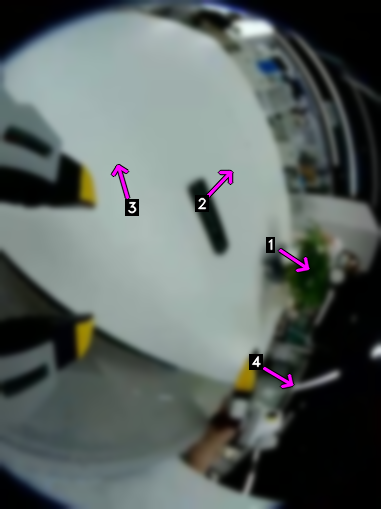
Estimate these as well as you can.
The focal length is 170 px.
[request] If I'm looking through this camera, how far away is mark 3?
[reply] Approx. 0.17 metres
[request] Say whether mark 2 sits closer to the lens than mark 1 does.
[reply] Yes
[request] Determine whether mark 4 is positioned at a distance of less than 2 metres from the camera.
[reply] No
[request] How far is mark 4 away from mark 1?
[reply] Approx. 6.00 metres
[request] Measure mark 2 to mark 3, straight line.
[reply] Approx. 0.28 metres
